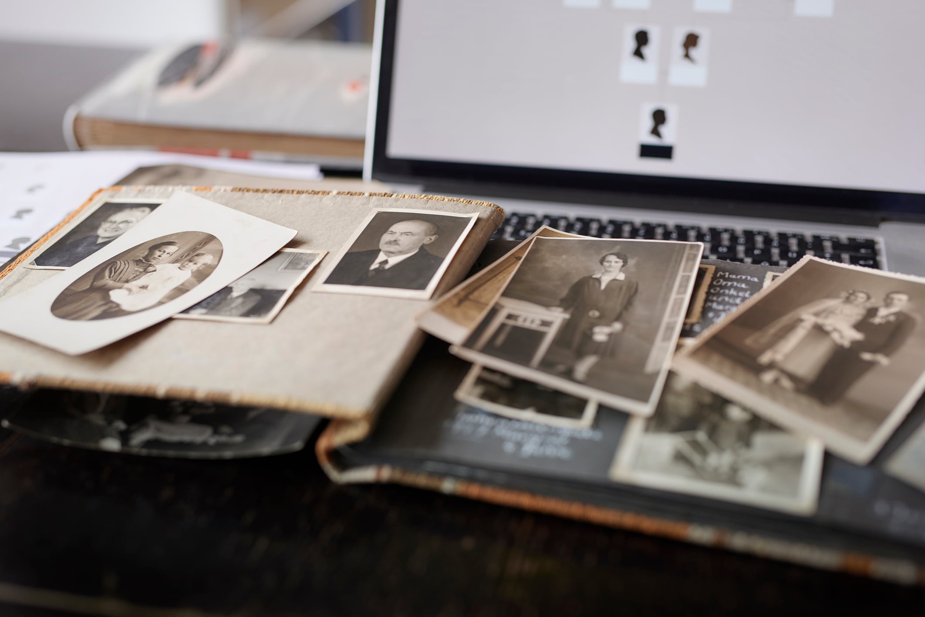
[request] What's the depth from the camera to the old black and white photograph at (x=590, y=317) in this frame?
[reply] 34.7 centimetres
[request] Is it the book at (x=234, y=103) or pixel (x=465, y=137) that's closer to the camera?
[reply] Pixel (x=465, y=137)
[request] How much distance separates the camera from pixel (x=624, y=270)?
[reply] 37.2 centimetres
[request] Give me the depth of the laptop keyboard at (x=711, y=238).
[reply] 46.8 centimetres
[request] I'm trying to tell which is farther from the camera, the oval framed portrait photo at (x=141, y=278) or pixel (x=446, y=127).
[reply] Pixel (x=446, y=127)
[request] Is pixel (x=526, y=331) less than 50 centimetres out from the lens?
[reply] Yes
